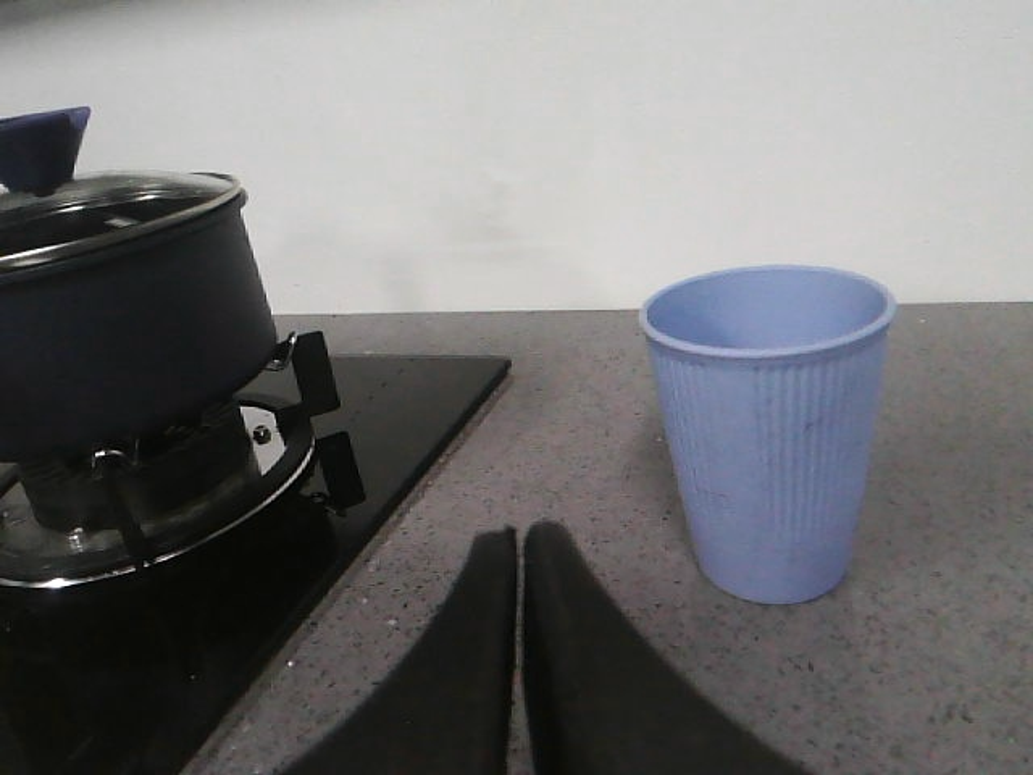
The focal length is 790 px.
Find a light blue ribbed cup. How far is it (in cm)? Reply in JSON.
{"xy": [769, 354], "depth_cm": 23.0}
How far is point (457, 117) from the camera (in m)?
0.572
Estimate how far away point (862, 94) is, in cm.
49.6
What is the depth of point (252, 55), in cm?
59.5
